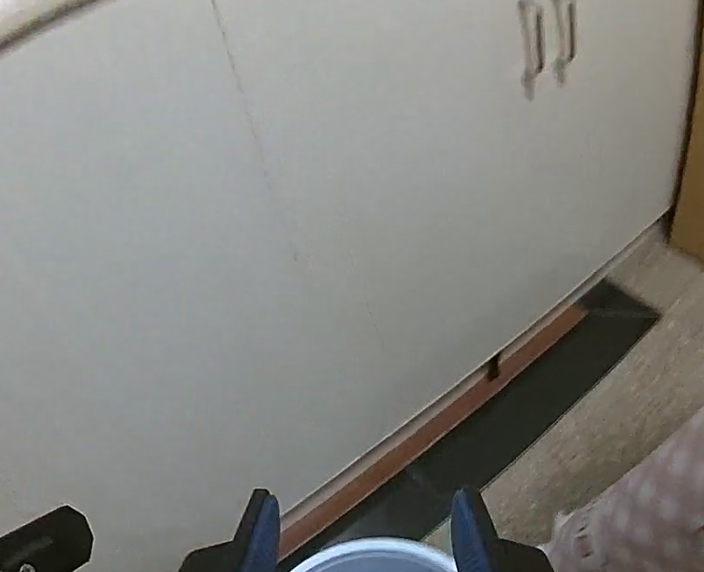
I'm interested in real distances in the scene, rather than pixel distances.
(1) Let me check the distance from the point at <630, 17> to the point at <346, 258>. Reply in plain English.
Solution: Around 22.9 inches, point to point.
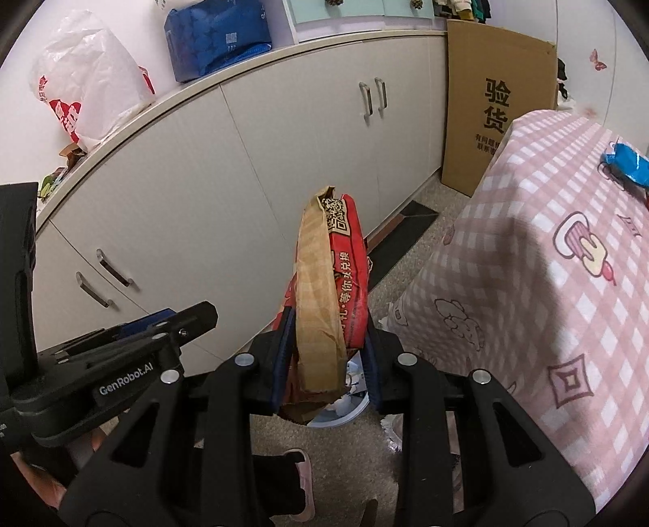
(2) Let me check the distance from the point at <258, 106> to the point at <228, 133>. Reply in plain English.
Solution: Around 3.1 inches, point to point.
